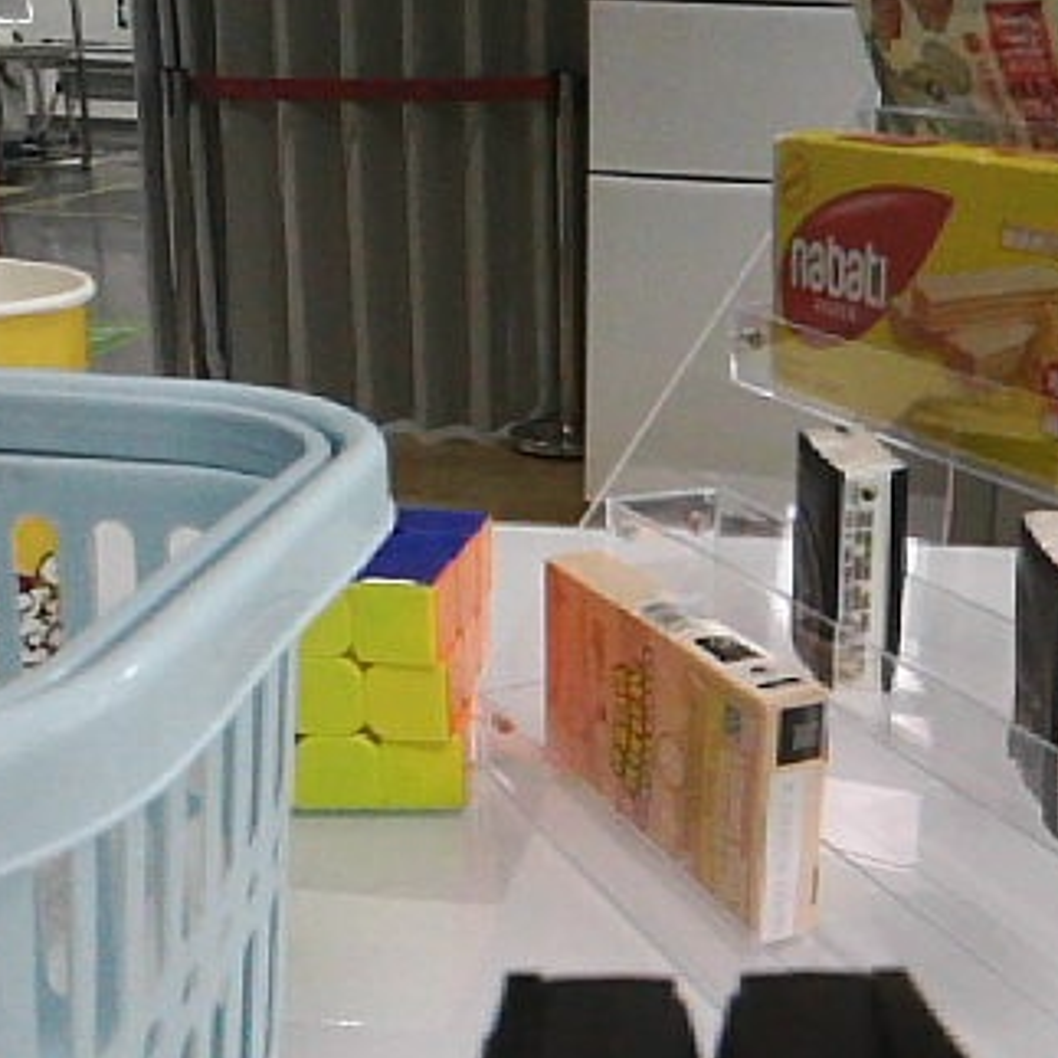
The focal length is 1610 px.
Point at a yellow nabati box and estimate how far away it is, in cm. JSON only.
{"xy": [1026, 309], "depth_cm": 47.7}
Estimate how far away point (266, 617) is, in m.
0.269
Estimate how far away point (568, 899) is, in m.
0.535
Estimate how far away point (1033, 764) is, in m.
0.417
